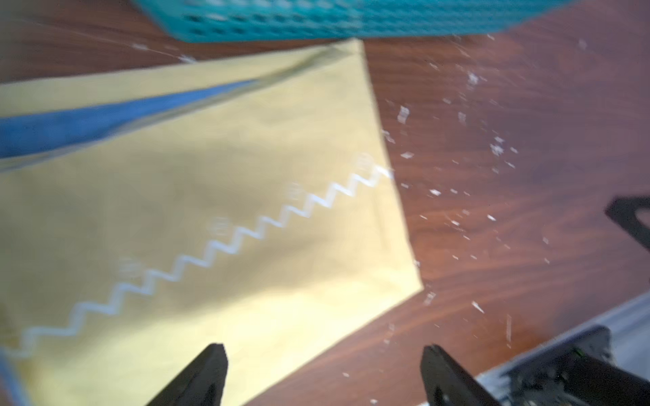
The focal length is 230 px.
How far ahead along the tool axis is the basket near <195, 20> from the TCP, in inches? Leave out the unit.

3.2

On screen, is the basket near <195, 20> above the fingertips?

yes

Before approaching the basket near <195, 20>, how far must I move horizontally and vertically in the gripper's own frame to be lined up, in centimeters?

6.5 to the left / 11.6 up

